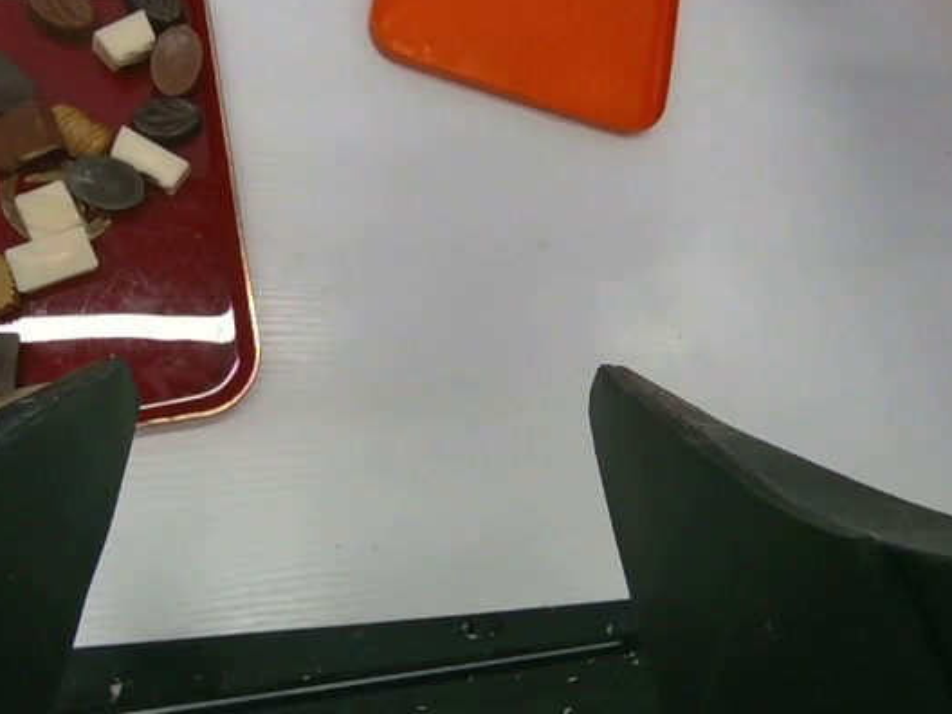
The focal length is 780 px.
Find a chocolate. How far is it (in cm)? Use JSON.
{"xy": [179, 45], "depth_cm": 38.7}
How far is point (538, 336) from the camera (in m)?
0.43
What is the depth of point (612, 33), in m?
0.48
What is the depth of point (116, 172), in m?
0.37
